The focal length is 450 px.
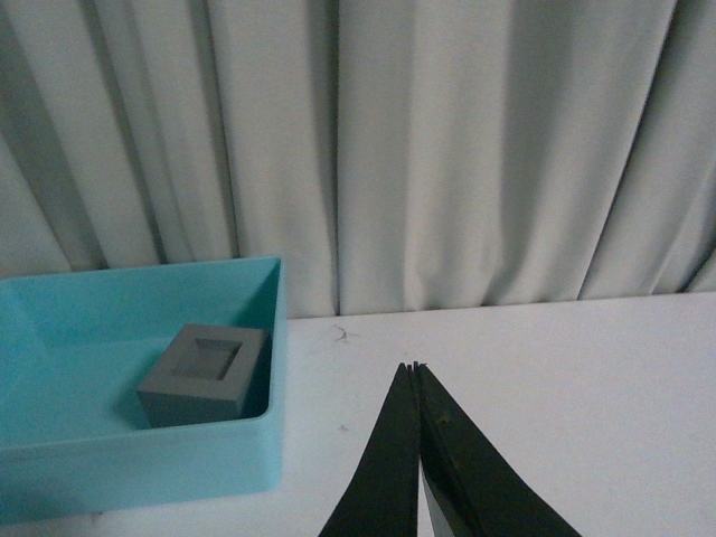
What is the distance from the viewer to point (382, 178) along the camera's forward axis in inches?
18.21

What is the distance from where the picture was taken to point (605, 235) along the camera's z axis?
54.2cm

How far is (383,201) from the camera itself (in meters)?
0.479

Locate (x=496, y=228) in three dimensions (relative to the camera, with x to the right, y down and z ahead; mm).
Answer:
(166, -54, 537)

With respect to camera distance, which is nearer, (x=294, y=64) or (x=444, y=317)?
(x=294, y=64)

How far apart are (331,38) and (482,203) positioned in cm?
23.7

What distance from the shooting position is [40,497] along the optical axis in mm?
343

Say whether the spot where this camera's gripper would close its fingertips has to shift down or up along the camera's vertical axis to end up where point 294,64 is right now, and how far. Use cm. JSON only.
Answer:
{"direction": "up", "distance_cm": 21.5}

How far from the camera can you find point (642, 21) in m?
0.386

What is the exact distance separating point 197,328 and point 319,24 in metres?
0.308

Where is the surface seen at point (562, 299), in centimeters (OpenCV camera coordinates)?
(27.3, 3.4, 59.6)

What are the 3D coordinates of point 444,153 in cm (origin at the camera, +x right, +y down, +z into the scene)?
(9.0, -12.6, 46.7)

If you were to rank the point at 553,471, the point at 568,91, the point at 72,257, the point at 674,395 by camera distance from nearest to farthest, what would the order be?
the point at 553,471 → the point at 568,91 → the point at 674,395 → the point at 72,257

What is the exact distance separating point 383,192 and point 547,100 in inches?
7.33

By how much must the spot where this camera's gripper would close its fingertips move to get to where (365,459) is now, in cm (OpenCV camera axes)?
(-0.7, 0.7, -3.0)

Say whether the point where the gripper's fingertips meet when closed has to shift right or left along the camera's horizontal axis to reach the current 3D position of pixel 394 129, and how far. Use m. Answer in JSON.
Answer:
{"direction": "right", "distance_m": 0.027}

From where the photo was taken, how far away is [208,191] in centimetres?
46.7

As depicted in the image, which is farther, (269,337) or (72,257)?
(72,257)

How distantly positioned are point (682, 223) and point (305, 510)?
51.9 cm

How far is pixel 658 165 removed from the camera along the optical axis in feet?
1.545

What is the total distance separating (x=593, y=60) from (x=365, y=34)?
21.4cm

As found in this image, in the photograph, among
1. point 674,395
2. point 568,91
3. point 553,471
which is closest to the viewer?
point 553,471

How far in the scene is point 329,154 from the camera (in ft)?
1.536

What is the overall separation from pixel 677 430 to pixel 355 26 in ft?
1.574

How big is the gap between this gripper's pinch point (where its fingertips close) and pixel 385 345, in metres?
0.440

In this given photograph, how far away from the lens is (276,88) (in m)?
0.415

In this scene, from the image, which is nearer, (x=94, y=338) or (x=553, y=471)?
(x=553, y=471)
